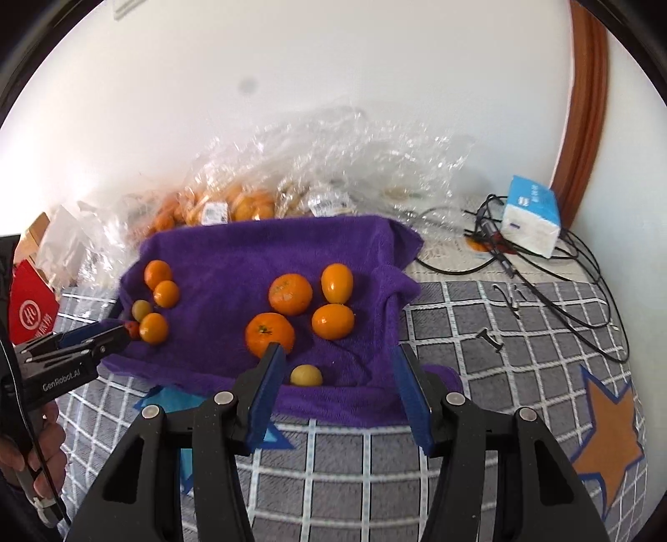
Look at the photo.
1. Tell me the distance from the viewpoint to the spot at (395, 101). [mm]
approximately 310 mm
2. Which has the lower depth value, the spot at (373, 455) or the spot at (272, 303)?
the spot at (373, 455)
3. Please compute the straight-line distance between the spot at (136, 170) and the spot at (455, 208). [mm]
approximately 621 mm
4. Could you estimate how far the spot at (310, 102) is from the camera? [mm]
approximately 319 mm
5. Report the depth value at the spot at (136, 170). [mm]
approximately 386 mm
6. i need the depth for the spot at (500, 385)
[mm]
approximately 173 mm
